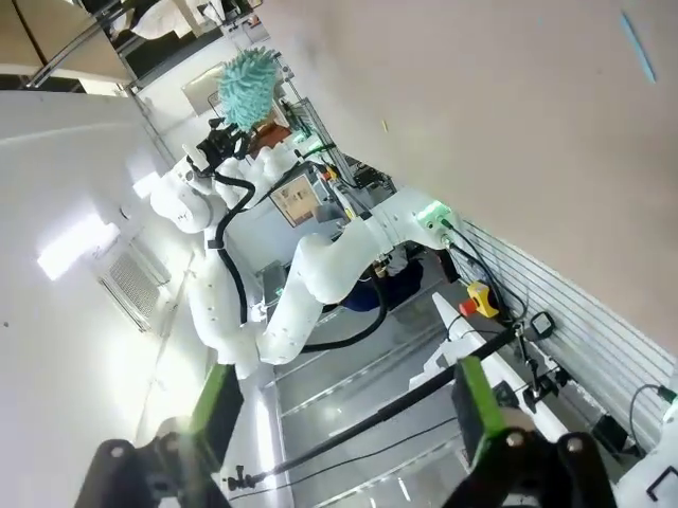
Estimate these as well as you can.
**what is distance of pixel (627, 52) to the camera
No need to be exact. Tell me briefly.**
The z-distance from the camera to pixel (627, 52) is 0.1 metres.

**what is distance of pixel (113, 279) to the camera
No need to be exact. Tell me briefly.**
The z-distance from the camera to pixel (113, 279) is 2.4 metres.

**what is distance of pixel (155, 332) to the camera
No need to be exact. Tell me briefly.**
The z-distance from the camera to pixel (155, 332) is 2.6 metres.

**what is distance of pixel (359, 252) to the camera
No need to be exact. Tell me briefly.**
The z-distance from the camera to pixel (359, 252) is 0.9 metres.

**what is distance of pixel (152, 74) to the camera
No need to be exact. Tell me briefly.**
The z-distance from the camera to pixel (152, 74) is 4.0 metres.

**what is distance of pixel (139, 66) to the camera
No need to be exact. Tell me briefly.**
The z-distance from the camera to pixel (139, 66) is 3.9 metres.

